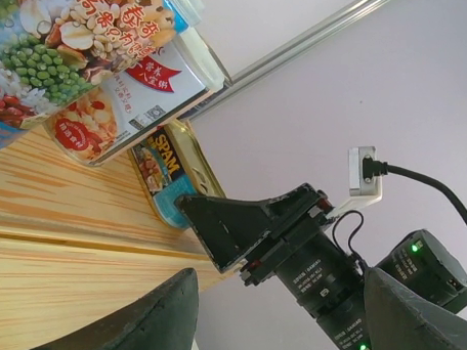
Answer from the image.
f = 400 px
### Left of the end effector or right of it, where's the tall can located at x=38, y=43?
Left.

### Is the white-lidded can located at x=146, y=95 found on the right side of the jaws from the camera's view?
Nope.

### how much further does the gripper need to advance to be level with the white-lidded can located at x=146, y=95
16.6 centimetres.

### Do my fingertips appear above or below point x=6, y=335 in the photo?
Above.

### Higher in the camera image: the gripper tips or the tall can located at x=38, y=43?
The tall can located at x=38, y=43.

